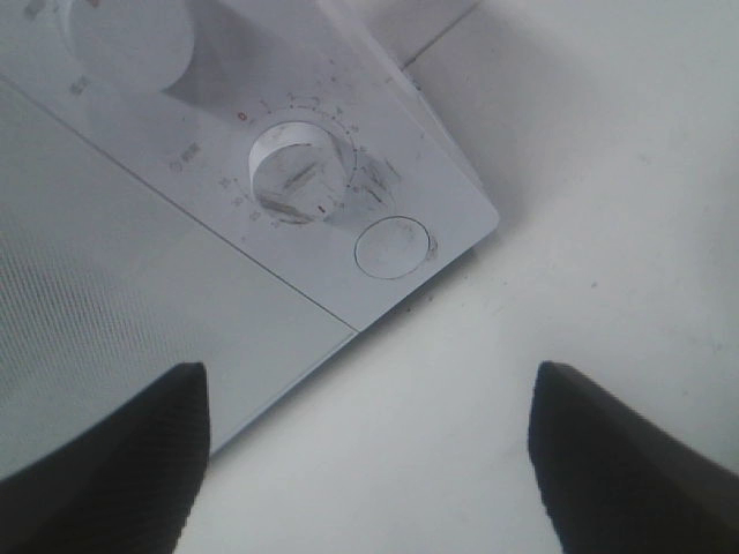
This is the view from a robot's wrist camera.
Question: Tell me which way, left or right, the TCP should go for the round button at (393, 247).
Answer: right

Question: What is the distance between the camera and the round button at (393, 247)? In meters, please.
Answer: approx. 0.264 meters

